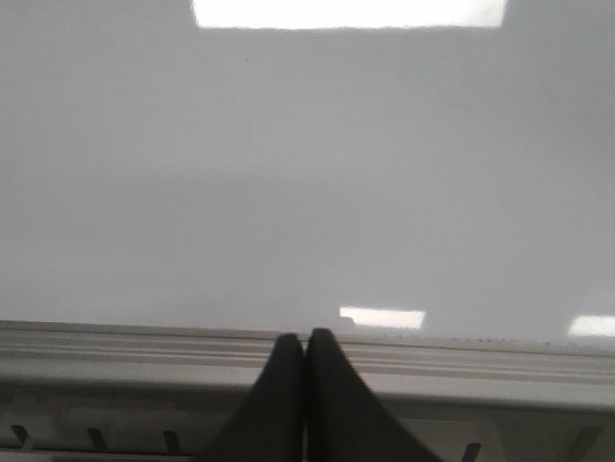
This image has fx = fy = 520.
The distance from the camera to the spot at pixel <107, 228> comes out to 0.18 m.
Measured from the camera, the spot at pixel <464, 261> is 0.18 m away.
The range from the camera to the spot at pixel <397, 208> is 0.19 m.
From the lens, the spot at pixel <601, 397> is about 0.16 m away.
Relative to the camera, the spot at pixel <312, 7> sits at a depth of 0.19 m.
